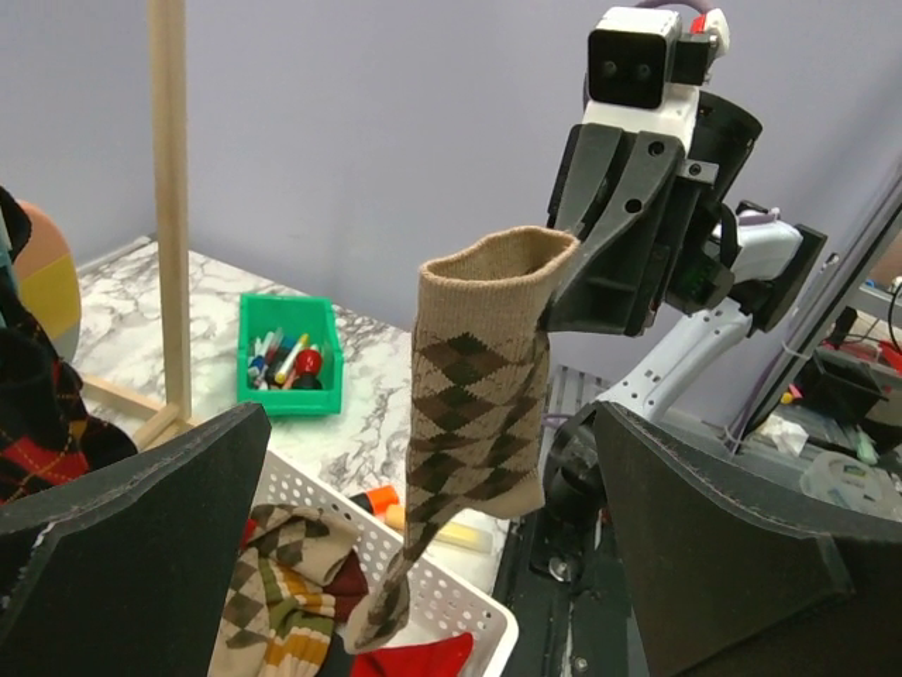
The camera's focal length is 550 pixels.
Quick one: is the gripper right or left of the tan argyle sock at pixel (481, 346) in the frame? left
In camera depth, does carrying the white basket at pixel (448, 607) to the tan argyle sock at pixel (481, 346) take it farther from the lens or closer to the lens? closer
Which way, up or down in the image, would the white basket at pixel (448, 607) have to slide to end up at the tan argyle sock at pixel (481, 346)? up
